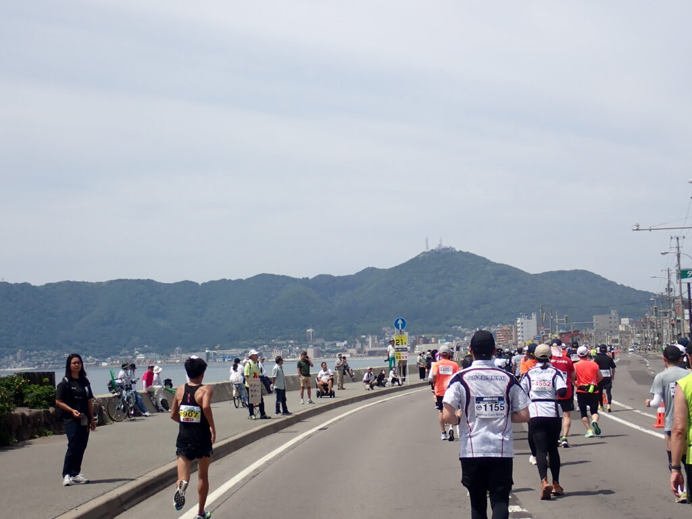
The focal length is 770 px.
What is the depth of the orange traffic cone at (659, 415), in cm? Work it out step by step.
Opposite edges: (663, 402), (658, 428)
Actual span ≈ 30.7 cm
Span in the image = √((663 - 658)² + (428 - 402)²) = 26 px
Distance from the camera = focal length × actual span / span in the image = 770 × 30.7 / 26 = 909.2 cm
